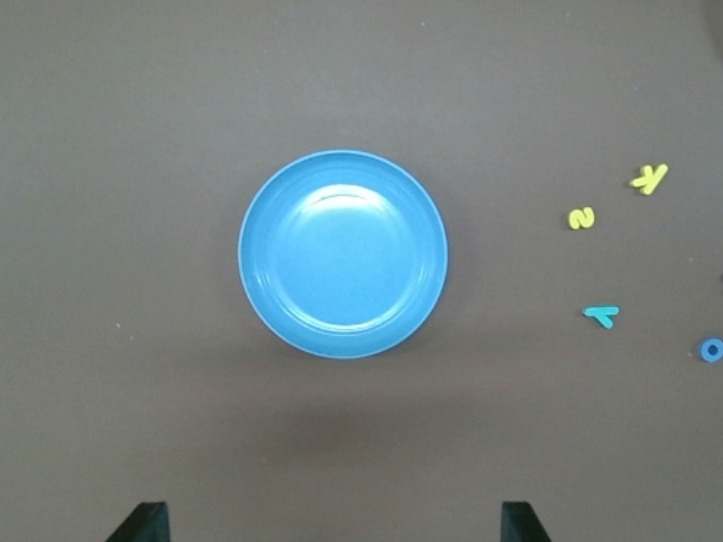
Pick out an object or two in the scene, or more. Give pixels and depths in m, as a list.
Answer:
- blue plate (342,252): 0.551 m

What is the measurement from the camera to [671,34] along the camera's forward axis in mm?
540

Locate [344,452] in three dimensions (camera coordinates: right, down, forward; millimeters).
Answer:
(-18, 190, 575)

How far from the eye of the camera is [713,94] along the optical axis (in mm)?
546

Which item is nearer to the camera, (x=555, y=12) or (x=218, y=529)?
(x=555, y=12)

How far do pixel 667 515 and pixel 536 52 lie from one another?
0.50 meters

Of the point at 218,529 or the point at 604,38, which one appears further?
the point at 218,529

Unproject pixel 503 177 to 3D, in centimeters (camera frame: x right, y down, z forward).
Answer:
(13.9, -9.1, 55.2)

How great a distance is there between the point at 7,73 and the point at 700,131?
665 mm

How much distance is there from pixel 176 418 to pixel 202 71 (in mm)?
341

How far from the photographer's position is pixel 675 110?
1.795ft

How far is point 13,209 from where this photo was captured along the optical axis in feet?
1.80

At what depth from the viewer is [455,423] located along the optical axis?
57.4 centimetres

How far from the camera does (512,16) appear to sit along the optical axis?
0.54m

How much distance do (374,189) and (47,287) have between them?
0.34 m

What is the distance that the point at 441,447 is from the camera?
0.58 metres

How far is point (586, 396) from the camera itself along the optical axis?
0.57 metres
